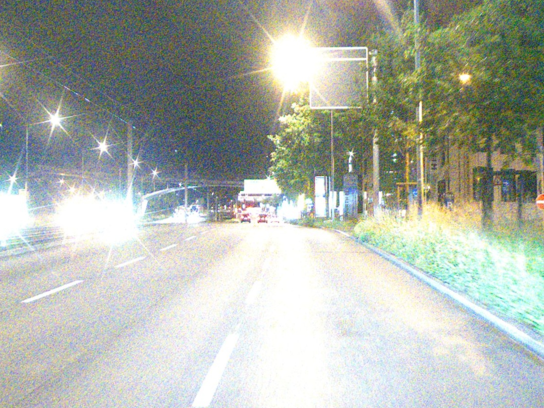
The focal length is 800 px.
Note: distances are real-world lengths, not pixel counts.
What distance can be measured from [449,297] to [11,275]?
8481 millimetres

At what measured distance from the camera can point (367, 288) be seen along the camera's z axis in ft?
46.7

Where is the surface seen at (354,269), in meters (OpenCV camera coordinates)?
(1.88, 1.42, 17.98)

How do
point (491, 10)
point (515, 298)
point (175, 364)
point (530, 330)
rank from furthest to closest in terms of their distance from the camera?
point (491, 10) → point (515, 298) → point (530, 330) → point (175, 364)

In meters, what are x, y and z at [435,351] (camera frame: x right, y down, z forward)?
(1.69, 1.46, 8.20)

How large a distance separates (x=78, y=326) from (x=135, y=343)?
1.47 metres

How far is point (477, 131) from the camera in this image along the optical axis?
1638 centimetres

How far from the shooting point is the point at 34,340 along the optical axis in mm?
8783

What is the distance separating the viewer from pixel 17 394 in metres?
6.38

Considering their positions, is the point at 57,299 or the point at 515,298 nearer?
the point at 515,298

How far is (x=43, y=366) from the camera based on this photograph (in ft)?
24.7

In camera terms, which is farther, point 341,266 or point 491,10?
point 341,266

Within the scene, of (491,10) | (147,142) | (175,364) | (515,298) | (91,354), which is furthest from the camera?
(147,142)

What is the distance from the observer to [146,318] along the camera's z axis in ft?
34.0

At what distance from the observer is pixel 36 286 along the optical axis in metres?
14.0

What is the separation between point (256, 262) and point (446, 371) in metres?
12.9

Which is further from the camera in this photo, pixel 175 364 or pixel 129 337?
pixel 129 337

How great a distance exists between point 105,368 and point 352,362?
2.26 m

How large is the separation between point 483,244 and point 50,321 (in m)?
7.15

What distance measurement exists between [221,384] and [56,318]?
428 cm

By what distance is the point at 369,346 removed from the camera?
851 centimetres

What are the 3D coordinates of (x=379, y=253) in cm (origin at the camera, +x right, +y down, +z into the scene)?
(317, 141, 2351)

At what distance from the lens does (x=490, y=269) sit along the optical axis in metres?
11.6
